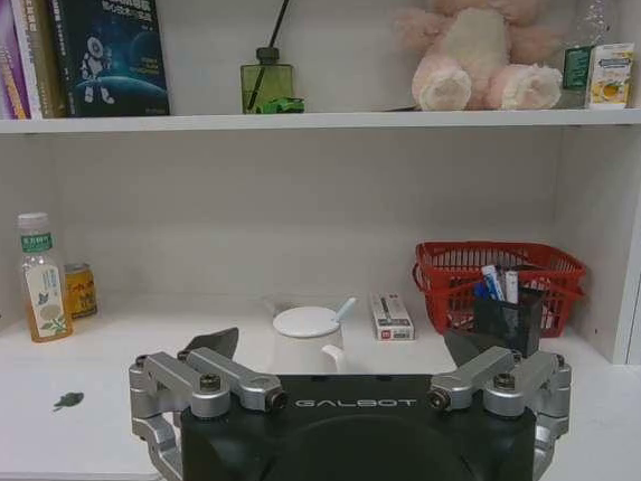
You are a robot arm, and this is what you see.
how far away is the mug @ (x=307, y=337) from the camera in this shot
20.1 inches
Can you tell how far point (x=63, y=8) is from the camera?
24.2 inches
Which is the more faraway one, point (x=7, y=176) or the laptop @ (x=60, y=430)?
Point (x=7, y=176)
